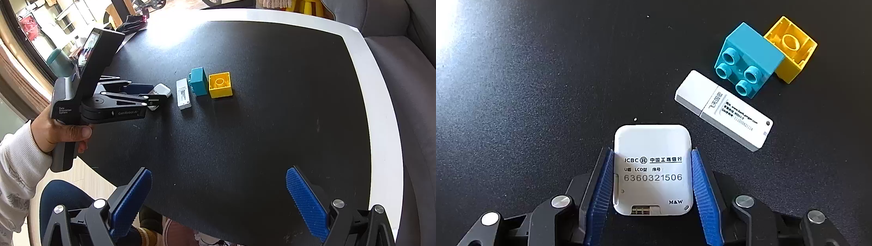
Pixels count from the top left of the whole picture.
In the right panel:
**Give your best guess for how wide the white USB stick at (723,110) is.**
2.1 cm wide.

